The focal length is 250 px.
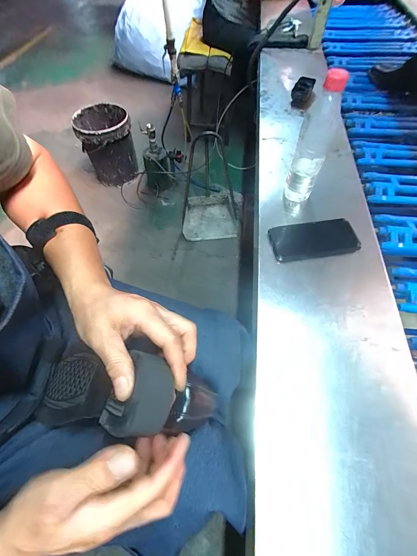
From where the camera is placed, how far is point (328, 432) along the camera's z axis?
34.1 centimetres

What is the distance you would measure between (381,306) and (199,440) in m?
0.370

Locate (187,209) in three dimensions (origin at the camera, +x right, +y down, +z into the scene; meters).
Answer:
(-0.141, -0.456, 1.700)

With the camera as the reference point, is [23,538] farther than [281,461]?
No

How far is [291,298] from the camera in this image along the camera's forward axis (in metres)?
0.448

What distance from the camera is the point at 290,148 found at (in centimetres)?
69.1

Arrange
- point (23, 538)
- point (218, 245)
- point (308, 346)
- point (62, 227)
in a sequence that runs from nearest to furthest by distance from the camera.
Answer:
point (23, 538) → point (62, 227) → point (308, 346) → point (218, 245)

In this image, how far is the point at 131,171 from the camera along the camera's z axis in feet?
5.870

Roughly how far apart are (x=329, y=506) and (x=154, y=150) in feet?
5.941

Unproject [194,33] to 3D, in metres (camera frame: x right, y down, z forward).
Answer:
(-0.100, -1.794, 1.869)

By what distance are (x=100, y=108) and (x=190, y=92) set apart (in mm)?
825

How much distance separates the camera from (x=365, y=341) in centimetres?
40.8

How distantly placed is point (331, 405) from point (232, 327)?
0.574 ft

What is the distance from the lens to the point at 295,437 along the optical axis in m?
0.343

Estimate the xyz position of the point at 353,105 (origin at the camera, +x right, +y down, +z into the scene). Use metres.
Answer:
(0.504, -0.598, 0.882)

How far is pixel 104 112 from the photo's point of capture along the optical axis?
172.1 centimetres

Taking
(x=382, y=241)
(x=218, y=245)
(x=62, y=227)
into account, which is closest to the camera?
(x=62, y=227)

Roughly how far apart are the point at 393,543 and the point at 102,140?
1.903 meters

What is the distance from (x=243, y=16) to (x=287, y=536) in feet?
7.602

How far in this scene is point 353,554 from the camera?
0.929ft

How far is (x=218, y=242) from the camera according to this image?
1.537m

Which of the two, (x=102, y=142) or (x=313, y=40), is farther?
(x=102, y=142)
